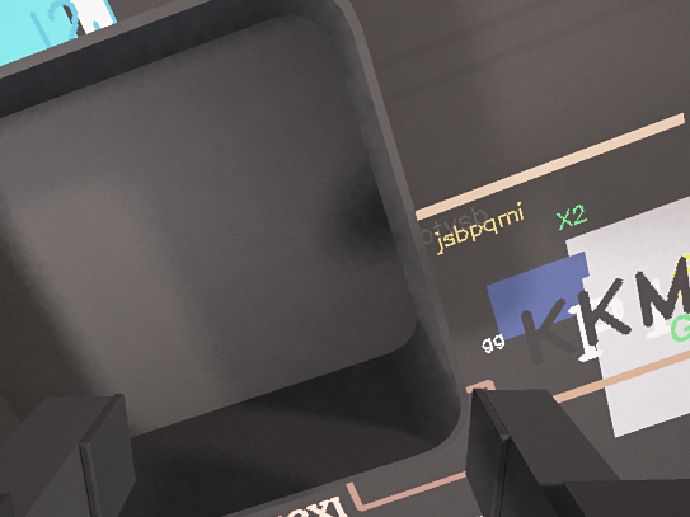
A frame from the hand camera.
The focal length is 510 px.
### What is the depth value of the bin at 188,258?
Estimated at 204 mm.

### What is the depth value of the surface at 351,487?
Estimated at 251 mm.

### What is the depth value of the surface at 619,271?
Estimated at 225 mm.

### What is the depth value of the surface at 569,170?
Estimated at 208 mm.

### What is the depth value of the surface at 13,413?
Estimated at 220 mm.

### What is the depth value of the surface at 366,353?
Estimated at 224 mm.

